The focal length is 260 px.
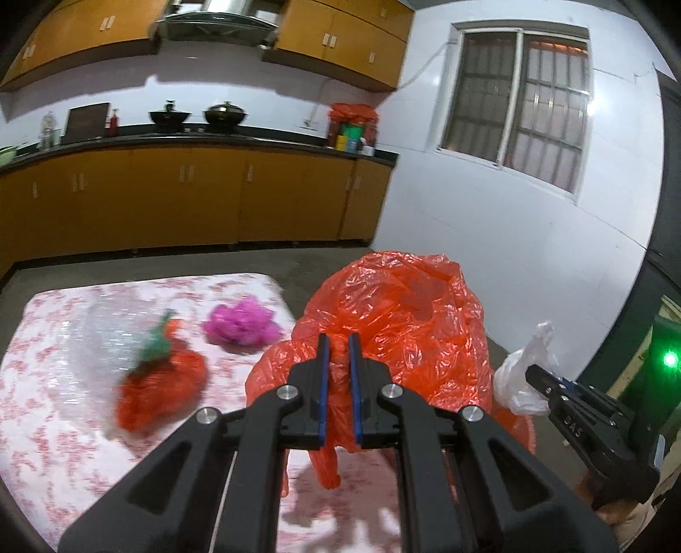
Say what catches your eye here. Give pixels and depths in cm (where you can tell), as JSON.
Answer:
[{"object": "crumpled red plastic bag", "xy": [396, 315], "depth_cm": 13.9}, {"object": "pink wad", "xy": [242, 326], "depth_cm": 32.3}, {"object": "barred window", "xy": [519, 102]}, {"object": "red-and-green wad", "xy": [164, 383], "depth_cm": 21.4}, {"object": "floral tablecloth", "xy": [32, 440]}, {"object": "clear bag", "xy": [519, 373]}]

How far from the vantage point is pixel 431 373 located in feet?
0.39

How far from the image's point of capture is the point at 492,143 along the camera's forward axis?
144.1 centimetres

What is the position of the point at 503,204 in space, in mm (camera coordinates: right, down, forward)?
(974, -432, 1283)

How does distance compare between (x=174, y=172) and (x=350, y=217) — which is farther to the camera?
(x=350, y=217)

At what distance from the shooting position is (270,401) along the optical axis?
72 mm

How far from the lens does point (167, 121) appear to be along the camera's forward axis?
1.18 meters

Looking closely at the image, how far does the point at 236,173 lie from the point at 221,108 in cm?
47.9

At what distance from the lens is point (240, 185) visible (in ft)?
4.93

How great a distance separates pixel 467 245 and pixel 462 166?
21.08 inches

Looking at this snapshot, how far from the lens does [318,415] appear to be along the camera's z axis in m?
0.07

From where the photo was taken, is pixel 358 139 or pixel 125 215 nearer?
pixel 125 215

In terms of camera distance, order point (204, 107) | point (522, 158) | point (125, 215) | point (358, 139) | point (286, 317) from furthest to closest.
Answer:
point (358, 139), point (204, 107), point (522, 158), point (125, 215), point (286, 317)

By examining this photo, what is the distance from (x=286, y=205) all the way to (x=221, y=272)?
65.1cm

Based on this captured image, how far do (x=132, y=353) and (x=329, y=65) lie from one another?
218.8 cm

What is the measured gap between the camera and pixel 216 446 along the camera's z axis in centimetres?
5.5

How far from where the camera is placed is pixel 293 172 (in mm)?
1637

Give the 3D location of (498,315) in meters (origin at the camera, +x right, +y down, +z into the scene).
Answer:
(0.968, 0.231, 1.366)
